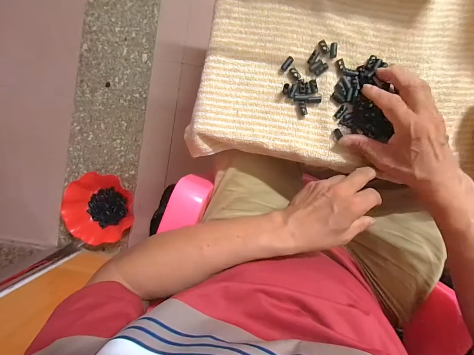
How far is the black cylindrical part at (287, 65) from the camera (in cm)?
34.0
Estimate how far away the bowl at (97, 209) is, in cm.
81.8
